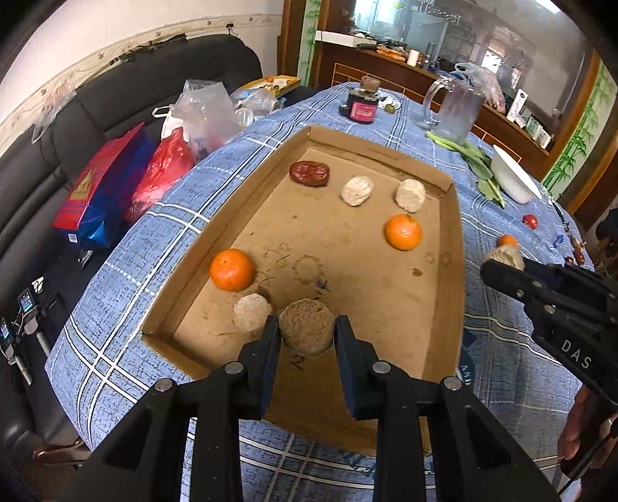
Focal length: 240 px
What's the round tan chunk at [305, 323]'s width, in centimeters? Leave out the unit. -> 2.6
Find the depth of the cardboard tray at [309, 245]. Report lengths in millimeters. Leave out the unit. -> 211
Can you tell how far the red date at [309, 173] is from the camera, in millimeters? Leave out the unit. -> 238
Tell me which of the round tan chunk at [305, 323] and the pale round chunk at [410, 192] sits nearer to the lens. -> round tan chunk
